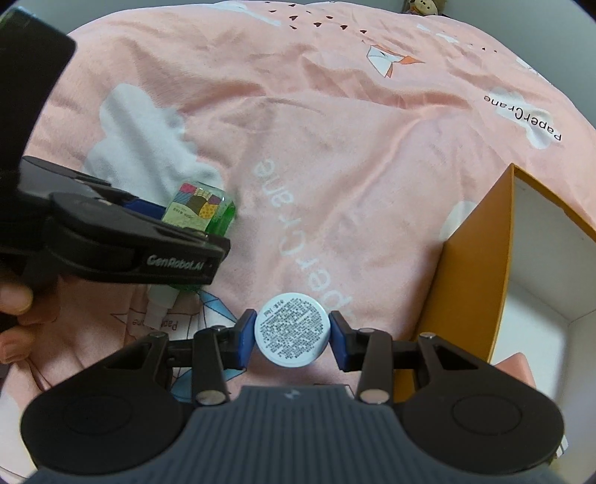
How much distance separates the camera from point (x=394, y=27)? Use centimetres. About 41.7 cm.
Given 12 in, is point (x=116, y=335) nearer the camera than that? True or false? True.
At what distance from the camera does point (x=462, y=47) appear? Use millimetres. About 399 mm.
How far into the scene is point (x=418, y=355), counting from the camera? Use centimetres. About 8.1 cm.
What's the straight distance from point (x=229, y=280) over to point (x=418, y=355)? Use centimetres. About 14.9 cm.
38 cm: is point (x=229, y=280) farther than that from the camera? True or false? False.
